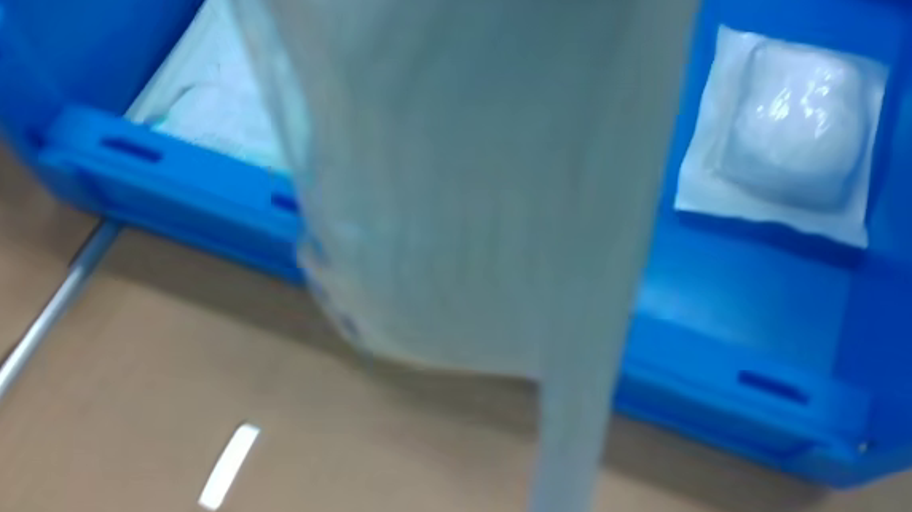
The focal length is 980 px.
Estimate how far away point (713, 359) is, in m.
0.289
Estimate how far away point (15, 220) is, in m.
0.364
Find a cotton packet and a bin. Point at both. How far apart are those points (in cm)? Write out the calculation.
Cotton packet: pixel (788, 110), depth ≈ 36.8 cm
Bin: pixel (820, 359), depth ≈ 35.1 cm
Gap in the image plane ≈ 9.0 cm
Depth gap = 36.8 - 35.1 = 1.7 cm
Distance = √(gap in the image plane² + depth gap²) = √(9.0² + 1.7²) = 9.2 cm
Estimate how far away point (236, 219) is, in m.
0.313
